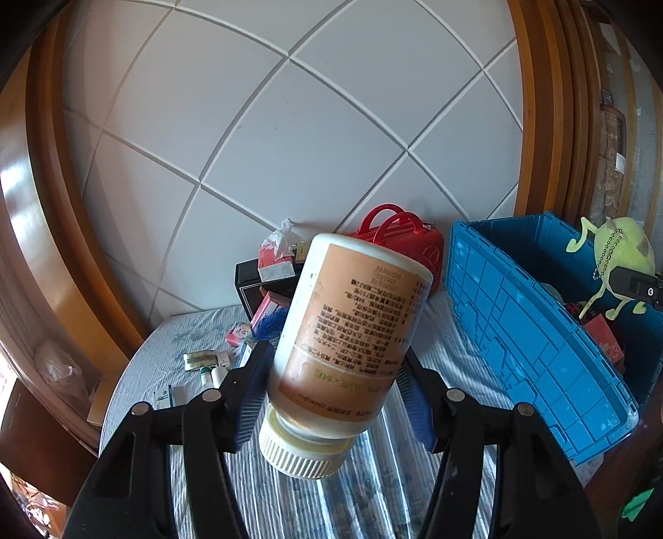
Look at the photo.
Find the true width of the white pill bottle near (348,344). Around 0.046 meters across.
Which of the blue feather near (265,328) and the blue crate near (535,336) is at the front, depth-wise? the blue crate
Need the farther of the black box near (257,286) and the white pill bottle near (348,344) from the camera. The black box is farther.
